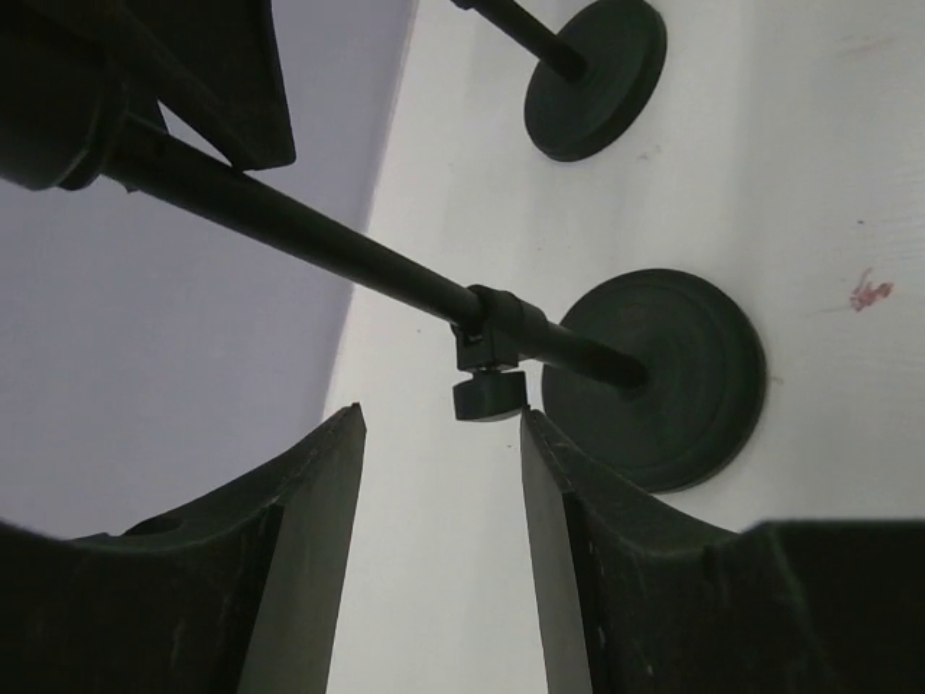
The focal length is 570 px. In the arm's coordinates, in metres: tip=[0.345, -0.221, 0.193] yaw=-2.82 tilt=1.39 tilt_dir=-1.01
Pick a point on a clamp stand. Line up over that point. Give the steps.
Clamp stand: pixel (596, 78)
Where the gripper would land: (758, 491)
Gap right in the picture ≈ -0.039 m
Gap up in the picture ≈ 0.265 m
Picture right, in the arm's axes = (cos(yaw), sin(yaw)) = (cos(-2.82), sin(-2.82)) = (-0.949, -0.316)
Picture up, in the arm's axes = (-sin(yaw), cos(yaw)) = (0.316, -0.949)
Move = gap right × picture right + gap up × picture up = -0.039 × (-0.949, -0.316) + 0.265 × (0.316, -0.949) = (0.121, -0.239) m
New position = tip + move = (0.345, -0.221) + (0.121, -0.239) = (0.466, -0.460) m
Distance to move = √(0.121² + (-0.239)²) = 0.268 m
Lined up before moving (within 0.02 m)? 0.268 ≥ 0.02, so no
